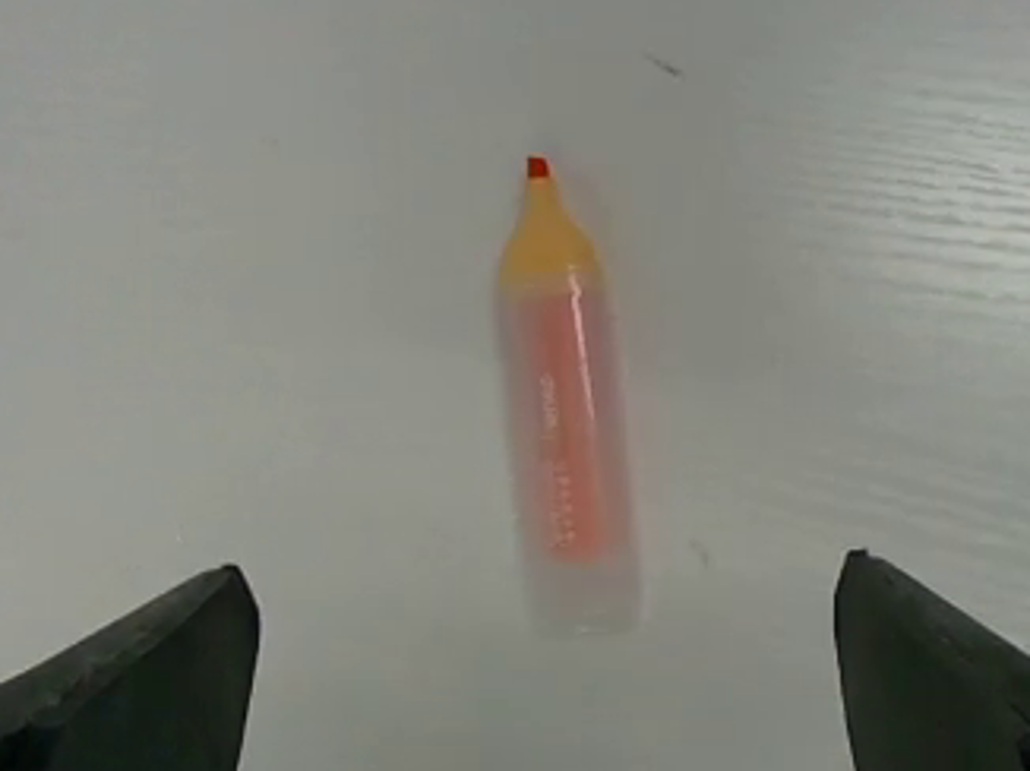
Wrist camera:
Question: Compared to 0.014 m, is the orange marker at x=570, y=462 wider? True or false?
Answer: true

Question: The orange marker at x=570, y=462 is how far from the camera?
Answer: 0.280 m

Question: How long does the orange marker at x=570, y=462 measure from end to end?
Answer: 0.108 m

